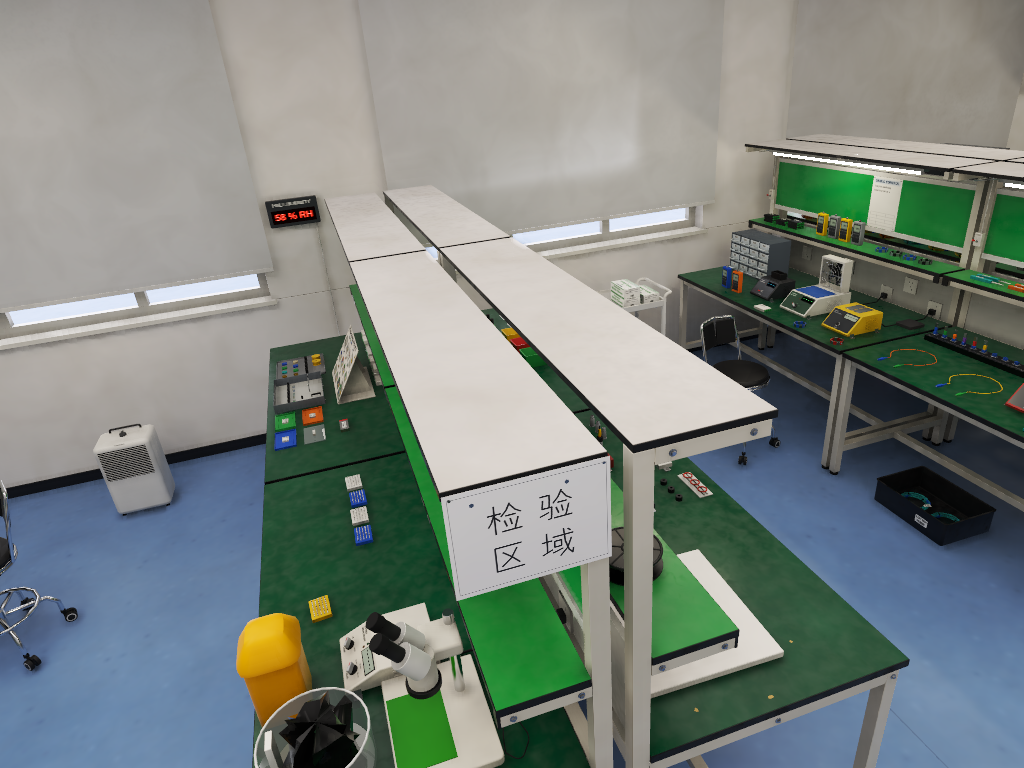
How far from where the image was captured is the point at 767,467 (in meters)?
3.839

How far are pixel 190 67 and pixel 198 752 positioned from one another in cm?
334.0

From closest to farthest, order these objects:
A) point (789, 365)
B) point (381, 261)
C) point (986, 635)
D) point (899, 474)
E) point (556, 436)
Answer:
point (556, 436), point (381, 261), point (986, 635), point (899, 474), point (789, 365)

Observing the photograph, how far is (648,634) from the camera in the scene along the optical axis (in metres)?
1.360

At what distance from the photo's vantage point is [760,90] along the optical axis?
4689 millimetres

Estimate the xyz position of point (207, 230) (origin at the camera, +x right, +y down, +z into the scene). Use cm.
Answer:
(-181.0, -91.3, 390.5)

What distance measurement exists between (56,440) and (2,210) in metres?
1.435

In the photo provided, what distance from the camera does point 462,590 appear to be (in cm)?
115.3

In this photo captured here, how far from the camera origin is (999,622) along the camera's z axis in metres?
2.712

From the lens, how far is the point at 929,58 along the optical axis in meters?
4.952

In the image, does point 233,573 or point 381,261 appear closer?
point 381,261

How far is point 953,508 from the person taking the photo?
11.060ft

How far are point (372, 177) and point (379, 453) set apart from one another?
6.723 feet

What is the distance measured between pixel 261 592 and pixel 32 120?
2974mm

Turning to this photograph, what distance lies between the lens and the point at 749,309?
4.103 metres

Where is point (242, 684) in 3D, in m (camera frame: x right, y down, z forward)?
(-1.123, 1.252, 2.737)

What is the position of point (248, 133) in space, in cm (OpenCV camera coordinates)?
(-153.1, -145.5, 381.6)

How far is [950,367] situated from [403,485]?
2.652 m

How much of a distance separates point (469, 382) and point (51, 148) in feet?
11.156

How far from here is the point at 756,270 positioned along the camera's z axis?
4579 millimetres

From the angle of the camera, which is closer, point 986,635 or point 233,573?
point 986,635

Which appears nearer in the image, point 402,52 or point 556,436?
point 556,436

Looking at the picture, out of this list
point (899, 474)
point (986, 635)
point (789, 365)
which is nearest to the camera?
point (986, 635)
